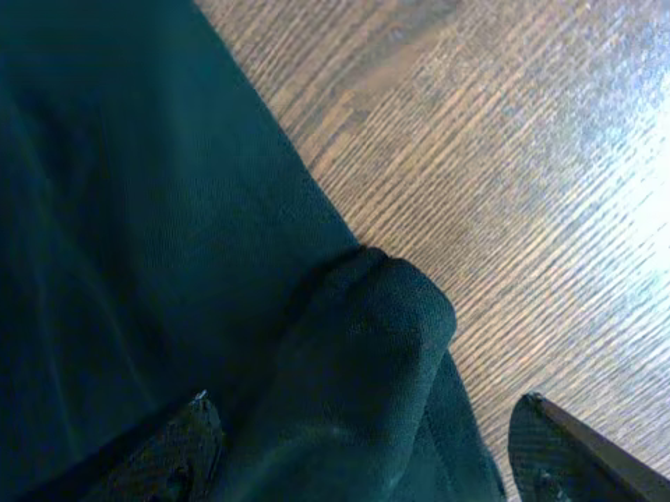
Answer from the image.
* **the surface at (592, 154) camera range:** 133 millimetres
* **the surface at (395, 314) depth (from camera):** 143 millimetres
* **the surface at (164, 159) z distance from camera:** 155 millimetres
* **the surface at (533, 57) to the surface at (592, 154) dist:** 34 millimetres
